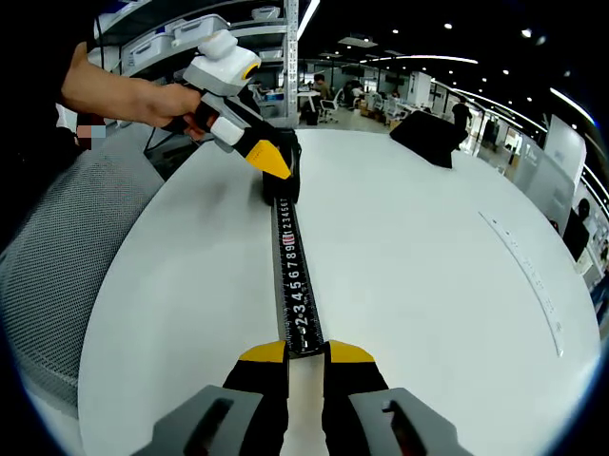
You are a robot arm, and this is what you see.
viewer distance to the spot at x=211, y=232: 0.20 meters
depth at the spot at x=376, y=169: 0.32 meters
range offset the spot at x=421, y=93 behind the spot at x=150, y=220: 3.40 meters
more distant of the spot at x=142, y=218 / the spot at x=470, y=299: the spot at x=142, y=218
